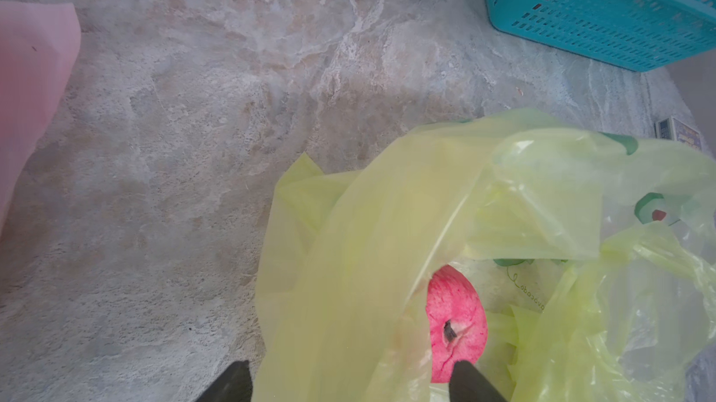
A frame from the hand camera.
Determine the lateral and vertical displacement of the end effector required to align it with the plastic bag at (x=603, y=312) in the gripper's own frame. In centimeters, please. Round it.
right: 17 and down: 6

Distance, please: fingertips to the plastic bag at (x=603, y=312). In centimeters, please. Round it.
20

